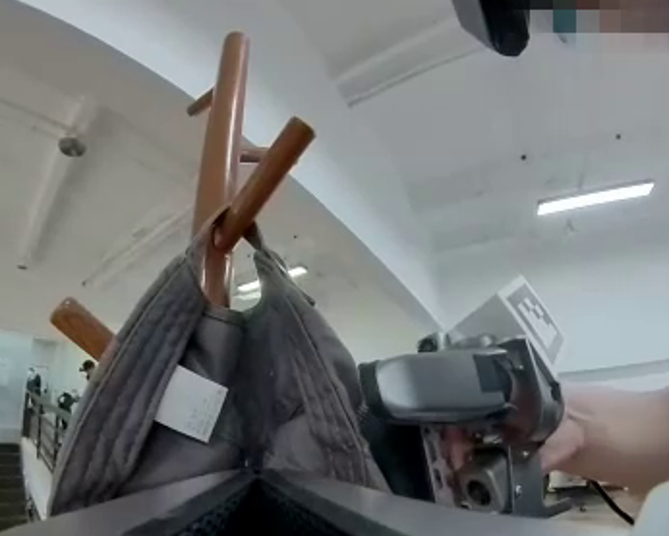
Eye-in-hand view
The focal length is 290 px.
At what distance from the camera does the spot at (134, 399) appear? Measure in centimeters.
Approximately 9.6 centimeters
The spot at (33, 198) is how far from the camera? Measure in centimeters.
Approximately 245.9 centimeters
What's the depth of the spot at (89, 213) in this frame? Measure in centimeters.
Approximately 305.0 centimeters
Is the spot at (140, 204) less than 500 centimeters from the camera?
Yes
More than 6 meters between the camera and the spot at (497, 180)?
No
